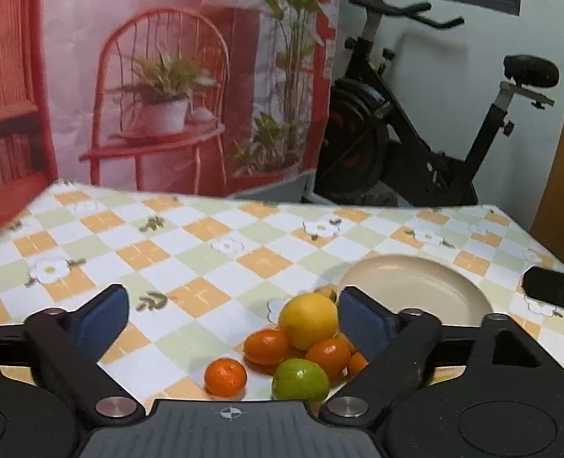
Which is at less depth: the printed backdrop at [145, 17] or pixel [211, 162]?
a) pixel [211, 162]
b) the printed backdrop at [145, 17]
b
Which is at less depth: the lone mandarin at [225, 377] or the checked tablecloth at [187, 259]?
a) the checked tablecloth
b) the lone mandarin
b
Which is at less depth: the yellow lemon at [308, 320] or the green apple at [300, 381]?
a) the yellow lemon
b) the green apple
b
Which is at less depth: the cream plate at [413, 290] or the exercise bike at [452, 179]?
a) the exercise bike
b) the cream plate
b
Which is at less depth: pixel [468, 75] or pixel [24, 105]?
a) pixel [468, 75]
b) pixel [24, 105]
b
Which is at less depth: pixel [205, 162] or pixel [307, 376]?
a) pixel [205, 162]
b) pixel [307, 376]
b
